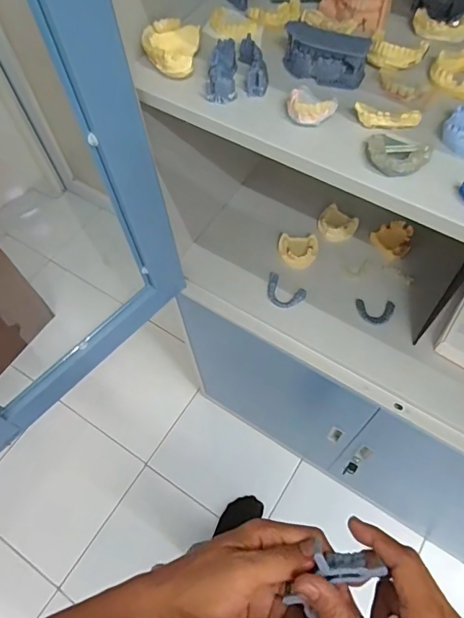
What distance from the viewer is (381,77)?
1.614ft

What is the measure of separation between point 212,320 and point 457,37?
1.00m

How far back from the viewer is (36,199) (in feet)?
5.69

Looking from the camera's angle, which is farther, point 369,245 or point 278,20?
point 369,245

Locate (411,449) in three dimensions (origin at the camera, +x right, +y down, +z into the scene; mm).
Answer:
(507, 397, 1296)

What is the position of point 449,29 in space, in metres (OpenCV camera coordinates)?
(0.244, -0.312, 0.514)

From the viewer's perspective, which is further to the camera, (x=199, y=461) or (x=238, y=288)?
(x=199, y=461)

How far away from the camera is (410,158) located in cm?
42.6

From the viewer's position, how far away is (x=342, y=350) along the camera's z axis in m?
0.79

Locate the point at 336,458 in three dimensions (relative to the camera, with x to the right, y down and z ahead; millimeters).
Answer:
(317, 452, 1387)

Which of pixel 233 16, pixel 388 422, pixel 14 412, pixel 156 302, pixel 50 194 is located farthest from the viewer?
pixel 50 194

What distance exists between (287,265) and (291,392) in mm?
718

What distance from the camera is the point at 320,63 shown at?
49.2cm

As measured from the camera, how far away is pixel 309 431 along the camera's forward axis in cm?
145.5

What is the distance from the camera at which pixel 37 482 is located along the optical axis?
1478mm

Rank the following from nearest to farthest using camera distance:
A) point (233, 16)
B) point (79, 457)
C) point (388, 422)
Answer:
point (233, 16), point (388, 422), point (79, 457)

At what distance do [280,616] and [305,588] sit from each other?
70mm

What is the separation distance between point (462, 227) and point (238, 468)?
1171 mm

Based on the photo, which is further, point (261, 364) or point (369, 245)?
point (261, 364)

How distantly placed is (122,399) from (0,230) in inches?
31.93

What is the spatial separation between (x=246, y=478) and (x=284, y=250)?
0.85 meters

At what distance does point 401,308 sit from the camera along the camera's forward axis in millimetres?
799

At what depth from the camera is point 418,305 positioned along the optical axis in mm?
803
